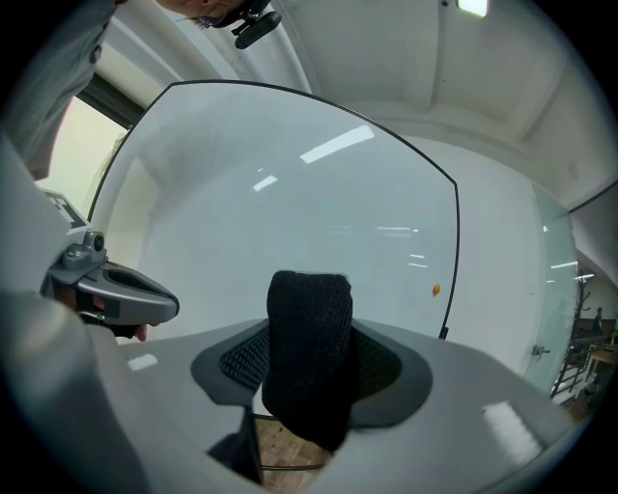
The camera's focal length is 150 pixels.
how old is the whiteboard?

Can't tell from the photo.

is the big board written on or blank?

The board looks blank, with just some light reflections on it.

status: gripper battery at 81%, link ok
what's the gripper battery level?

81%

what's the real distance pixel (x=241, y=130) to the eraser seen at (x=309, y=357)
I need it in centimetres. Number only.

44.0

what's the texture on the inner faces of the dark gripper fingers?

They have a grid-like mesh texture.

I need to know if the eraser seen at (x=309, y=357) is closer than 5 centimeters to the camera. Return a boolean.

False

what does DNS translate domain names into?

IP addresses

